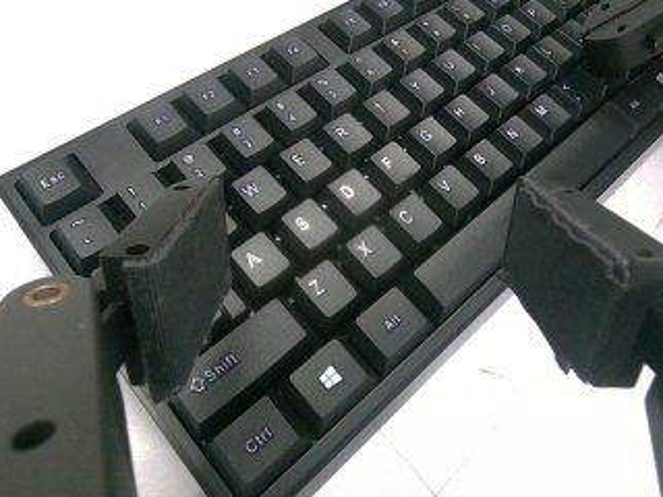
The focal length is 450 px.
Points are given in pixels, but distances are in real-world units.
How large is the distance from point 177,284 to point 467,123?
123mm

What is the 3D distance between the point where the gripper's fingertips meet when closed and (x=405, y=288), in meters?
0.038

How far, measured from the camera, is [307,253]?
13.5 cm

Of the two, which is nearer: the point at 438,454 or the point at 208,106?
the point at 438,454

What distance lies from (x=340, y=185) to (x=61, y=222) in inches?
3.30

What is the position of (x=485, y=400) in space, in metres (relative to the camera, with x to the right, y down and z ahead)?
(0.048, 0.048, 0.139)

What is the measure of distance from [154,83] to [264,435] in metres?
0.144

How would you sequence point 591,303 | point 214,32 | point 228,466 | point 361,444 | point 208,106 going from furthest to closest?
point 214,32
point 208,106
point 361,444
point 228,466
point 591,303

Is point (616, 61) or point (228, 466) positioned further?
point (616, 61)

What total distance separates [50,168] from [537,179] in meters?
0.160

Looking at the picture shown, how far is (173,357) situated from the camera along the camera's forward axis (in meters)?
0.082

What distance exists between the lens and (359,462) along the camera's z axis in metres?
0.128

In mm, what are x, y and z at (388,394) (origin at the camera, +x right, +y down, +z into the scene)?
(16, 40, 124)

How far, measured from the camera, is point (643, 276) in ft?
0.231

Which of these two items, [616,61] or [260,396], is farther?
[616,61]

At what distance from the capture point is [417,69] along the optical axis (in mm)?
177

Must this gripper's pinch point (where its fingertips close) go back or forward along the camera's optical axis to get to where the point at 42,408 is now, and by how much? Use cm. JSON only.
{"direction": "back", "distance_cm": 5.4}

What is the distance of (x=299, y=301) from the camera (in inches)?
5.17

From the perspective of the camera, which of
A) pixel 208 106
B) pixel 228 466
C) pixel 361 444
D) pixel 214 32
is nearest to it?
pixel 228 466

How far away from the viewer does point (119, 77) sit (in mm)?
182

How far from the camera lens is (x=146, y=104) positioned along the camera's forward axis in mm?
154

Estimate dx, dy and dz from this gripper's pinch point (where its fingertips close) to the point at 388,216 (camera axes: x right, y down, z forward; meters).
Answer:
(0.012, -0.006, 0.036)

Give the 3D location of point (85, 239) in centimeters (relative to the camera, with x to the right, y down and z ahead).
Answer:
(-7.0, -0.3, 12.9)

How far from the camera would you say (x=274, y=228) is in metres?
0.141

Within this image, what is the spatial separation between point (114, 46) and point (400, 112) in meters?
0.125

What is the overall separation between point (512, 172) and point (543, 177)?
11mm

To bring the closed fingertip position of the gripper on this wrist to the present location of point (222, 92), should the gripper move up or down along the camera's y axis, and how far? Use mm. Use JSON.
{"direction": "up", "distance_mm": 50}
